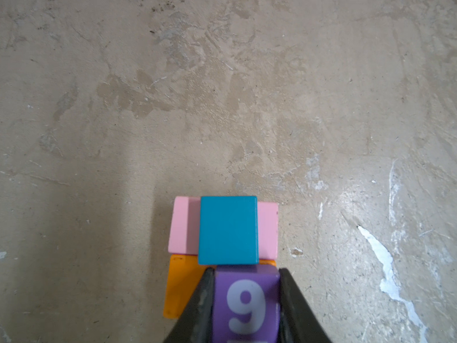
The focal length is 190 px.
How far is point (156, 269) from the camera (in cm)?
14.5
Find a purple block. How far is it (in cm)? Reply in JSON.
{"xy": [246, 306], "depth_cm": 8.3}
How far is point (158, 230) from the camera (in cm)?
15.1
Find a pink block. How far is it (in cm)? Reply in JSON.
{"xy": [184, 225], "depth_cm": 10.9}
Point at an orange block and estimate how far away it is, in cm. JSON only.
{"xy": [186, 271], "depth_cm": 10.3}
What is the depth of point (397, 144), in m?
0.168
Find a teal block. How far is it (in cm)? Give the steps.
Location: (228, 232)
Edges: (199, 230), (257, 230)
Size in the image = 257 - 199 = 58 px
Actual size ≈ 2.8 cm
Distance from the camera = focal length · actual size / size in the image = 190 · 2.8 / 58 = 9.2 cm
